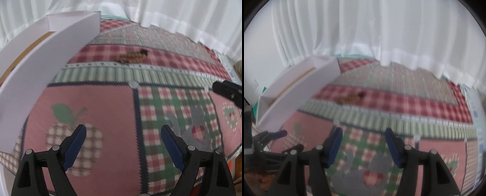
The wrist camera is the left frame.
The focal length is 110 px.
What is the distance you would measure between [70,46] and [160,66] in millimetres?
259

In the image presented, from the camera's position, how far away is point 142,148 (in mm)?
164

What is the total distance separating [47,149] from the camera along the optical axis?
5.61 inches

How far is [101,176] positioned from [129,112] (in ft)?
0.417

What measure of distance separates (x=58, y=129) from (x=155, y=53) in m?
0.342

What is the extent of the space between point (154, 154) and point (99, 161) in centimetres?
9.4

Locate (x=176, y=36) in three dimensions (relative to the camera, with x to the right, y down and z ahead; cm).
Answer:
(28.6, -32.2, 43.1)

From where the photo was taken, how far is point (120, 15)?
46.3 centimetres

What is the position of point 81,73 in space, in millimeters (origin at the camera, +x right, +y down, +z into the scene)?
(-95, -58, 238)

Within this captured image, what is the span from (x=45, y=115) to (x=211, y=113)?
414mm

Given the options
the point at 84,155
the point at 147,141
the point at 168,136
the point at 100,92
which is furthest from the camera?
the point at 100,92

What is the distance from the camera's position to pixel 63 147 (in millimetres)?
69

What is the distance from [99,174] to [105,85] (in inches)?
6.88

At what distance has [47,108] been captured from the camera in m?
0.184

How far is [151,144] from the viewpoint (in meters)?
0.169

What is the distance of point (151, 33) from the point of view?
0.404 meters

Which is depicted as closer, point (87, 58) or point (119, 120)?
point (119, 120)

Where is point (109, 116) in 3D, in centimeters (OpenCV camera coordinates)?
(-2.1, 3.4, 19.1)

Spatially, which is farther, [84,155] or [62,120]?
[62,120]

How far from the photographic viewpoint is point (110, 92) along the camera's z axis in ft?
0.718

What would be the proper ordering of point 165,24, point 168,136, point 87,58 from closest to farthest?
1. point 168,136
2. point 87,58
3. point 165,24

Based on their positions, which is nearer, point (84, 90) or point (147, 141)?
point (147, 141)

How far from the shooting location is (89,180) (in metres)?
0.125
